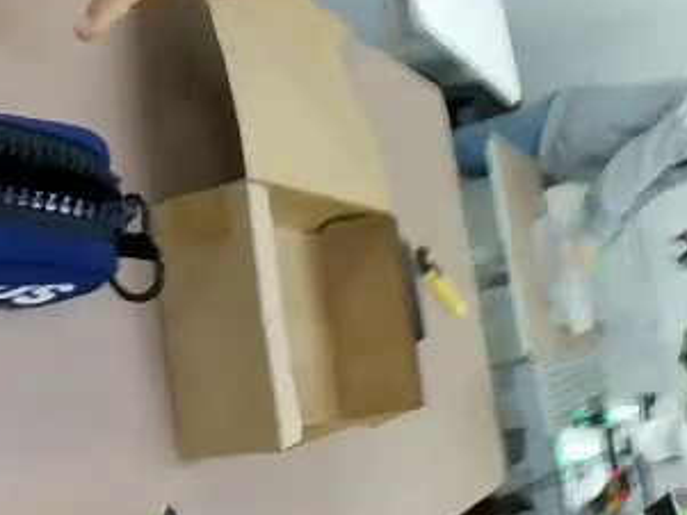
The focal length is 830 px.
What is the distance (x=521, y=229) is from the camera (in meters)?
2.097

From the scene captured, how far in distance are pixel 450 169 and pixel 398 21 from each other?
457mm

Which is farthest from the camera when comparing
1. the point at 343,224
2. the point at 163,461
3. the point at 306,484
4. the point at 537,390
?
the point at 537,390

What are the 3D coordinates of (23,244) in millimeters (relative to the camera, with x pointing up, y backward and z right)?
(6, -359, -146)

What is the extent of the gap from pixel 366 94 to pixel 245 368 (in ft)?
1.712

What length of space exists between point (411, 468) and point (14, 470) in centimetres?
52.9

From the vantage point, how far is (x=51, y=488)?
0.448m

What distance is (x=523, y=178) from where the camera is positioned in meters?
2.247

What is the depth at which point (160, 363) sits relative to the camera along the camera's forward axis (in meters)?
0.559

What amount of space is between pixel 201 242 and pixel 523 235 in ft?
5.433

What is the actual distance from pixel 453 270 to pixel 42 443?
2.466 ft

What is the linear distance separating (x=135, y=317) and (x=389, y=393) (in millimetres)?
278

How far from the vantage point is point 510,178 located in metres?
2.136

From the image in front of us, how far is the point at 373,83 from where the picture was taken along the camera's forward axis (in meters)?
1.004

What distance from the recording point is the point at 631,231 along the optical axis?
133.38 inches

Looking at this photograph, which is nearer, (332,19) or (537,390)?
(332,19)

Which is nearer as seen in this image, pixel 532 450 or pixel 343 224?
pixel 343 224

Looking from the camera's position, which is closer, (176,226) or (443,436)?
(176,226)

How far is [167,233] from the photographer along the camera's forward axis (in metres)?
0.573

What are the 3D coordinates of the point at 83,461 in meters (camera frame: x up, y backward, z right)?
(-0.123, -0.475, -0.158)

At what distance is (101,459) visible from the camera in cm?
49.0

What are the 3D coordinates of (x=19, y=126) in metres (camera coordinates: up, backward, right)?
(0.061, -0.359, -0.149)

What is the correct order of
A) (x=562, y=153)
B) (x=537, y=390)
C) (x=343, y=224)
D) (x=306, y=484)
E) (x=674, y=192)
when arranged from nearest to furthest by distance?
(x=306, y=484) → (x=343, y=224) → (x=537, y=390) → (x=562, y=153) → (x=674, y=192)
